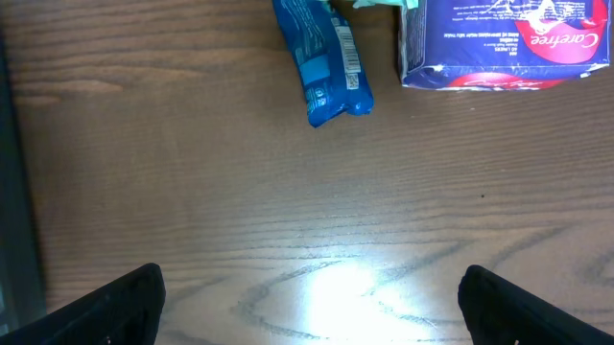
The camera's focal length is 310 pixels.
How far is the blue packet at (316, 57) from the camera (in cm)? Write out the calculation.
Physical span ≈ 4.5 cm
Edges: (296, 64), (354, 46)
Span in the image = √((354 - 296)² + (64 - 46)²) = 61 px
Distance = focal length × physical span / span in the image = 310 × 4.5 / 61 = 22.9 cm
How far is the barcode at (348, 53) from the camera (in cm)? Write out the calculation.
Physical span ≈ 3.6 cm
Edges: (343, 26), (353, 72)
Span in the image = √((353 - 343)² + (72 - 26)²) = 47 px
Distance = focal length × physical span / span in the image = 310 × 3.6 / 47 = 23.7 cm
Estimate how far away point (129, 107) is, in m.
0.275
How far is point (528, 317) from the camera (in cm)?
6.8
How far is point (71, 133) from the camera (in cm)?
27.9
